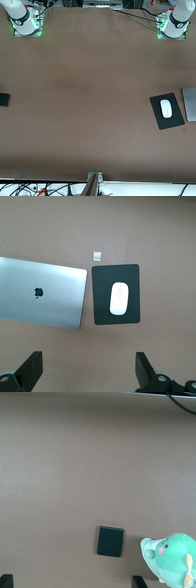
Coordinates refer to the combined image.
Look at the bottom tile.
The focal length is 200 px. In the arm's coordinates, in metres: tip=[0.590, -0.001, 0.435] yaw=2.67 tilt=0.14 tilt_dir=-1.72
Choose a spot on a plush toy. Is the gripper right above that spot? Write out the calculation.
Plush toy: pixel (174, 561)
Where the gripper would land: (89, 529)
Offset right in the picture ≈ 0.185 m
Offset up in the picture ≈ -0.054 m
Picture right, in the arm's axes = (cos(yaw), sin(yaw)) = (cos(2.67), sin(2.67)) = (-0.891, 0.454)
Picture up, in the arm's axes = (-sin(yaw), cos(yaw)) = (-0.454, -0.891)
Move = offset right × picture right + offset up × picture up = 0.185 × (-0.891, 0.454) + (-0.054) × (-0.454, -0.891) = (-0.140, 0.132) m
New position = tip + move = (0.590, -0.001) + (-0.140, 0.132) = (0.450, 0.131) m
Distance to move = √((-0.140)² + 0.132²) = 0.192 m
Lined up (within 0.02 m)? 0.192 ≥ 0.02, so no
